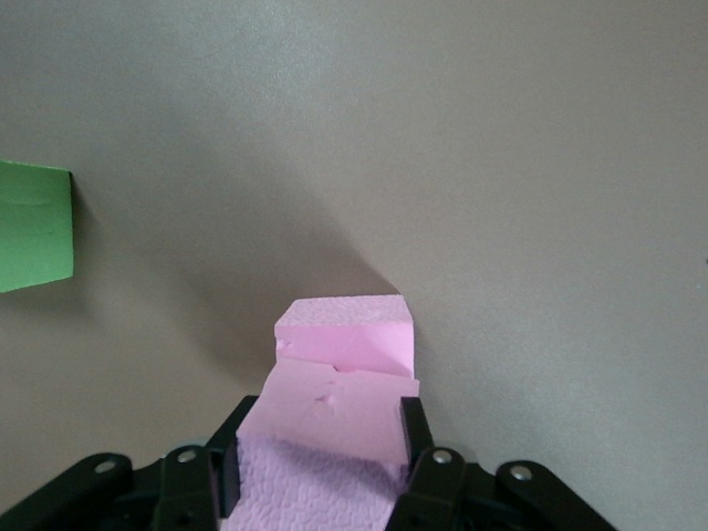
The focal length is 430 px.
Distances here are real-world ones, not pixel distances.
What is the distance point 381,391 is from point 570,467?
6.45 inches

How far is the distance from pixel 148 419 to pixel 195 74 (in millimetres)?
199

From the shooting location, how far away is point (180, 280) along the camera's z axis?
0.243 metres

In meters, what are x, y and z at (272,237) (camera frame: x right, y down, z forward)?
(-0.047, -0.018, 0.239)

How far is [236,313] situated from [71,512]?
157 mm

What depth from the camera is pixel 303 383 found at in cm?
16.8

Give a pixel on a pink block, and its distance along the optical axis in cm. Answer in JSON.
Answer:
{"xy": [332, 427], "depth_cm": 14.2}

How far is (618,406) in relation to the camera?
250 mm

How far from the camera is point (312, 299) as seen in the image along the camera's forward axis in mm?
240

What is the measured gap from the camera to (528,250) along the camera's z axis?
239 millimetres

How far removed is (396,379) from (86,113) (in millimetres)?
217

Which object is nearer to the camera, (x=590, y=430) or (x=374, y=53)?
(x=374, y=53)

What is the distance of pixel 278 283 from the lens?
0.243 meters

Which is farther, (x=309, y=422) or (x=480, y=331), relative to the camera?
(x=480, y=331)

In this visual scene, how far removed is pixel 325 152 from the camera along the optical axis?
23.3cm

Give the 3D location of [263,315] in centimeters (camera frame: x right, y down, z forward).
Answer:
(-5.3, 2.6, 24.5)

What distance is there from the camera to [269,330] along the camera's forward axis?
9.69 inches

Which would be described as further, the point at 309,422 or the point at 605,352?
the point at 605,352
